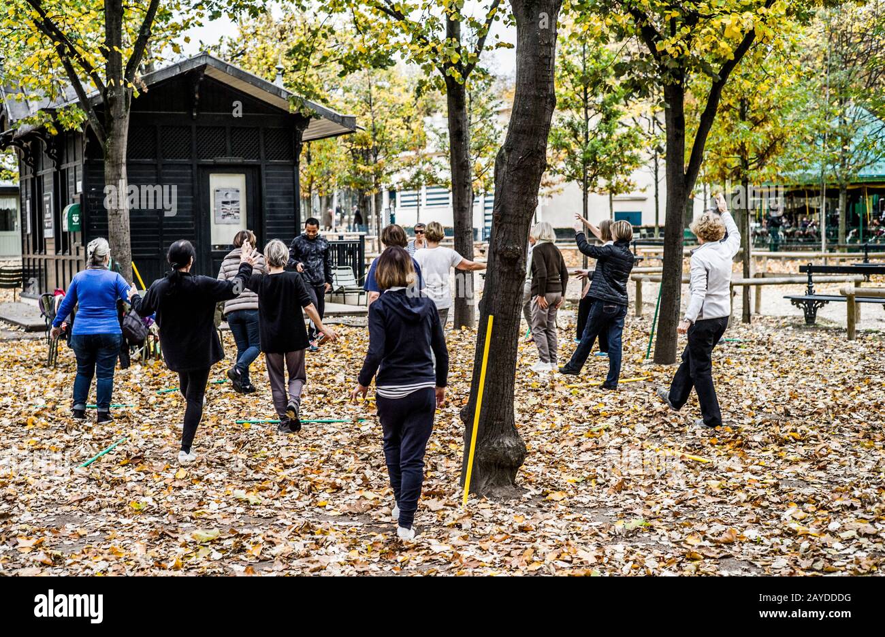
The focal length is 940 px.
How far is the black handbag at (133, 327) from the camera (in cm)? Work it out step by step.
Edges: (133, 310), (133, 345)
Actual span ≈ 37.0 cm
Apparent span = 345 − 310 = 35 px
Distance = focal length × actual span / apparent span = 940 × 37.0 / 35 = 993.7 cm
